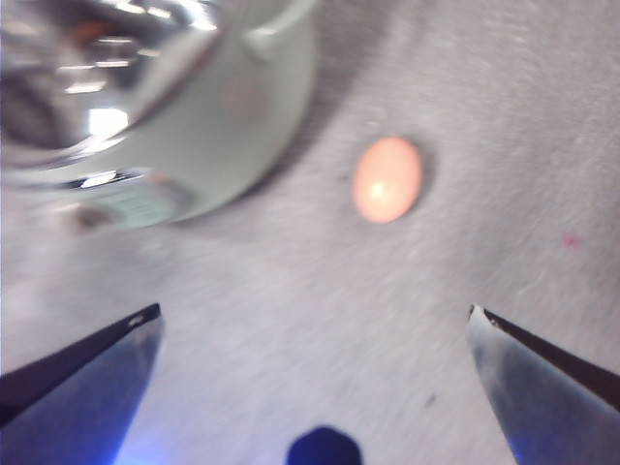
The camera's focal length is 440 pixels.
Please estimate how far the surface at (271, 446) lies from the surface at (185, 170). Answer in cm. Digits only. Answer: 19.6
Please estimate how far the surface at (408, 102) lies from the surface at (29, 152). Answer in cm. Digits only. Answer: 25.5
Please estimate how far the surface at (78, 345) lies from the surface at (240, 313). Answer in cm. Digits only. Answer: 24.4
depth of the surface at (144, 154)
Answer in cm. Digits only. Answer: 24.1
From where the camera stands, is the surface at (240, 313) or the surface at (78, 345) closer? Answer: surface at (78, 345)
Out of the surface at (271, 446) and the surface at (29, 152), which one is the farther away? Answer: surface at (271, 446)
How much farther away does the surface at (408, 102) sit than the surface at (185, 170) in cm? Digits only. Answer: 6.6
